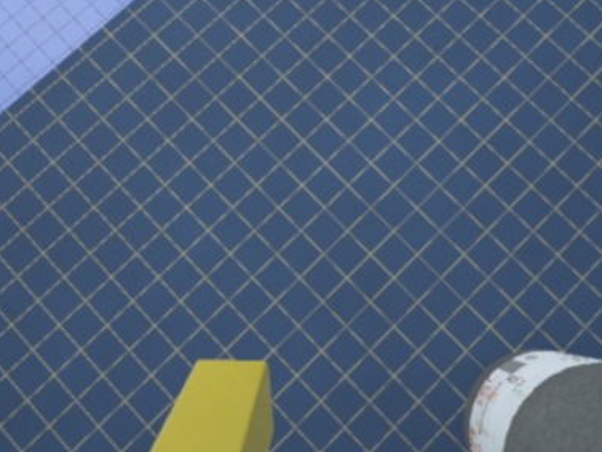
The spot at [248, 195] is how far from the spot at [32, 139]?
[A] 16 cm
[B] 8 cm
B
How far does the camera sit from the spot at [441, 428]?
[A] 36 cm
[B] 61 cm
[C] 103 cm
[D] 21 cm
D
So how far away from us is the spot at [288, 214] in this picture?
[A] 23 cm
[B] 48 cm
A
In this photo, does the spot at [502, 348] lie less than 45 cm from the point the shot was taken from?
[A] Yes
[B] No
A
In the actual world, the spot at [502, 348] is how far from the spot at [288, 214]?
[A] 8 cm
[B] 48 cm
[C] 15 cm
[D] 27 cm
A
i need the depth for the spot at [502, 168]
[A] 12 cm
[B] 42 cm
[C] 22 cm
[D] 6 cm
C
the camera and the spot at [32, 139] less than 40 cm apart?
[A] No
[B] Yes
B
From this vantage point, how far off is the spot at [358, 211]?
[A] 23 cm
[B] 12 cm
A
